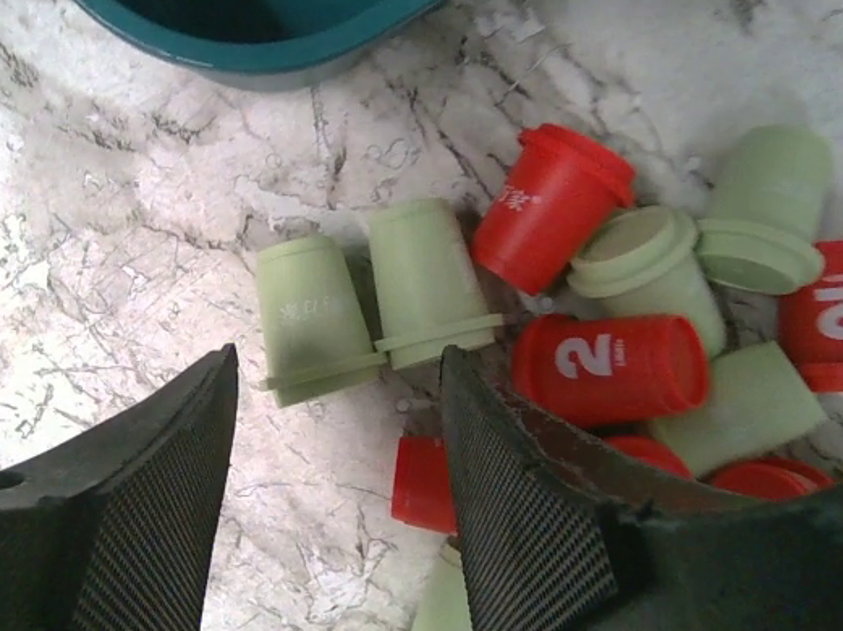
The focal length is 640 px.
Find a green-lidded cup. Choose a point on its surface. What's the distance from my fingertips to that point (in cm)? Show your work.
Where the fingertips would meet: at (323, 368), depth ≈ 14.9 cm
Green-lidded cup: at (638, 264), depth ≈ 16.8 cm
Forward = object depth - fingertip depth = 16.8 - 14.9 = 1.9 cm
Right of the fingertips ≈ 8.2 cm
Down from the fingertips ≈ -2.5 cm
Total distance = √(forward² + right² + down²) = √(1.9² + 8.2² + (-2.5)²) = 8.8 cm
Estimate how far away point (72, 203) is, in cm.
19.3
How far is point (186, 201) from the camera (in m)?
0.194
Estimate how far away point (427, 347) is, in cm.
16.7
